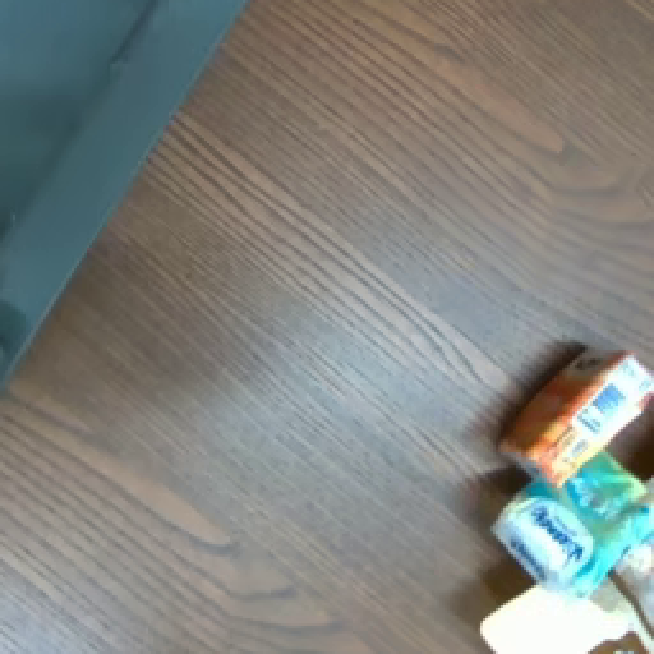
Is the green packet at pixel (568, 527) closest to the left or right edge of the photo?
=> right
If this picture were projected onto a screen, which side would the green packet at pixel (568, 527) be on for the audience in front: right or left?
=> right
